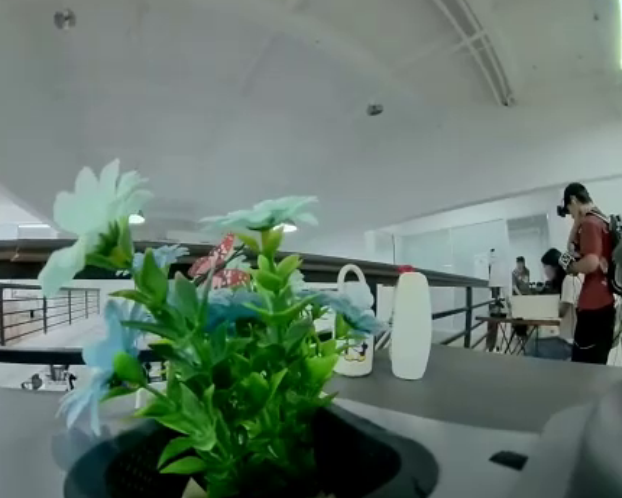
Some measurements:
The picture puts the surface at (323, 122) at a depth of 3.48 metres.
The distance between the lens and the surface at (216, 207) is 5.61 metres.
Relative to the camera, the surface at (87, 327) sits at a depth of 3.35 metres.
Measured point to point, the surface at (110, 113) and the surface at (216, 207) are 3.57 metres apart.
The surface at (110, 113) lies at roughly 2.18 metres from the camera.
